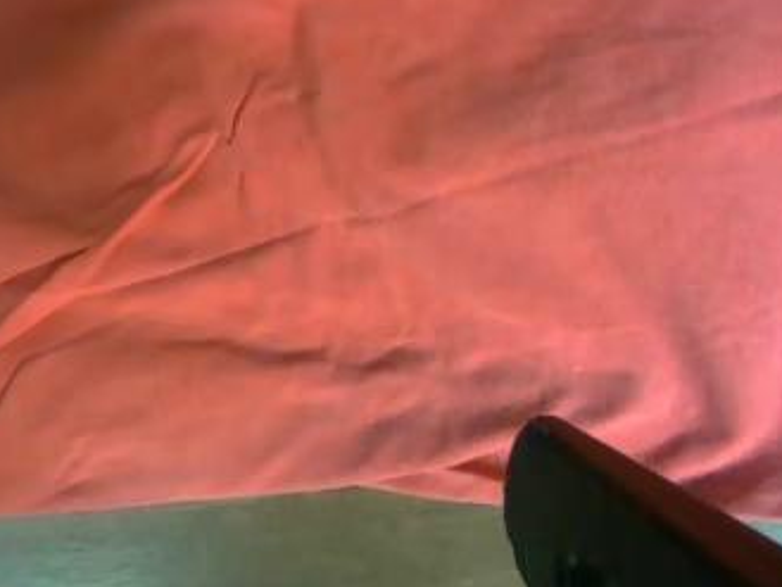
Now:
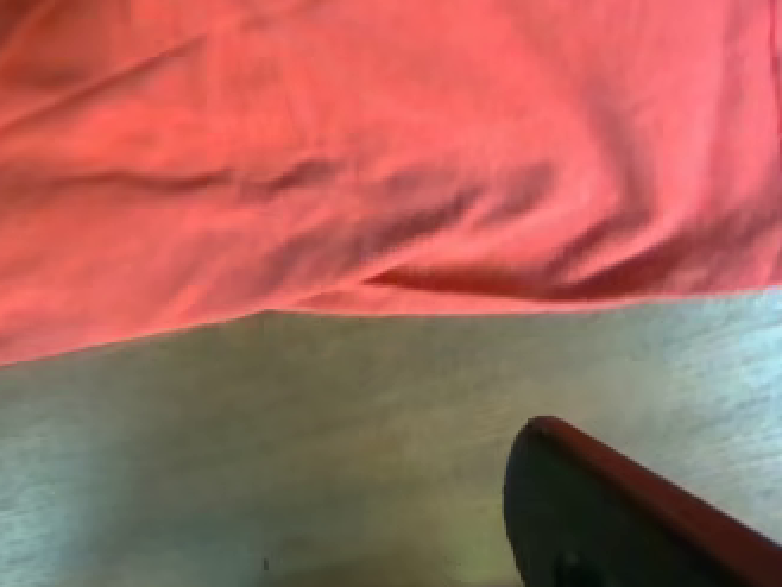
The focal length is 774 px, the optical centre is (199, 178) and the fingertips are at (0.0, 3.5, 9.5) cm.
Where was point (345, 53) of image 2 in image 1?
[441, 255]
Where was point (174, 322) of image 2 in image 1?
[264, 487]
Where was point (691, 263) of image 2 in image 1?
[774, 485]
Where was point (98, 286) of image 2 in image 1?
[193, 445]
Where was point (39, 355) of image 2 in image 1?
[131, 504]
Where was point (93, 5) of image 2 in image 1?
[215, 193]
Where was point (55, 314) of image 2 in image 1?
[151, 468]
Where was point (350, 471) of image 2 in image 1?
out of view
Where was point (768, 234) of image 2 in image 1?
out of view
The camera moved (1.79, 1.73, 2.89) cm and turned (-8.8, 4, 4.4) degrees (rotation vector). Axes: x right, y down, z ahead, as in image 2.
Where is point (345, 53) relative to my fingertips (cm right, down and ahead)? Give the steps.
In image 1: (441, 255)
Lens distortion: small
Without the rotation = (441, 255) rotated by (8.8, -4, -4.4) degrees = (383, 119)
Disparity in y = 119 - 53 = 66 px
Pixels from centre = 119 - 178 = -59 px
Depth = (focal length × move down - pixels from centre × move ahead) / disparity = (774 × 1.73 - (-59) × 2.89) / 66 = (1339.02 - (-170.51)) / 66 = 1509.53 / 66 = 22.9 cm
Right of the camera = (x - centre x) × depth / focal length = (345 - 199) × 22.9 / 774 = 4.3 cm
Down from the camera = (y - centre y) × depth / focal length = (53 - 178) × 22.9 / 774 = -3.7 cm
Offset = (right, down, depth) - fingertips = (4.3, -3.7, 22.9) - (0.0, 3.5, 9.5) = (4.3, -7.2, 13.4) cm
Between the fingers? no
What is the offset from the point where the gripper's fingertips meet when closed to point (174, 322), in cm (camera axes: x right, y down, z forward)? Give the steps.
In image 1: (264, 487)
Lens distortion: small
Without the rotation = (264, 487) rotated by (8.8, -4, -4.4) degrees = (226, 352)
Disparity in x = 226 - 174 = 52 px
Pixels from centre = 226 - 199 = 27 px
Depth = (focal length × move right - pixels from centre × move ahead) / disparity = (774 × 1.79 - 27 × 2.89) / 52 = (1385.46 - 78.03) / 52 = 1307.43 / 52 = 25.1 cm
Right of the camera = (x - centre x) × depth / focal length = (174 - 199) × 25.1 / 774 = -0.8 cm
Down from the camera = (y - centre y) × depth / focal length = (322 - 178) × 25.1 / 774 = 4.7 cm
Offset = (right, down, depth) - fingertips = (-0.8, 4.7, 25.1) - (0.0, 3.5, 9.5) = (-0.8, 1.2, 15.6) cm
Between the fingers? no
